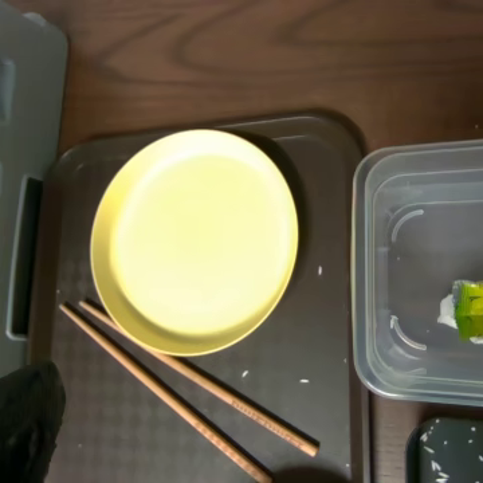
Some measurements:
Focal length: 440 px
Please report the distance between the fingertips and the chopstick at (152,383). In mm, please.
299 mm
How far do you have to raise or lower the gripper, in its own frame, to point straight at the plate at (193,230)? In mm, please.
Down by 77 mm
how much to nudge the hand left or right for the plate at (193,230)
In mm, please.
Left by 69 mm
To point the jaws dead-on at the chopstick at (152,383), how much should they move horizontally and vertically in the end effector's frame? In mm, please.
Left by 102 mm; down by 189 mm
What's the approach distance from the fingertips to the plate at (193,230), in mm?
273 mm
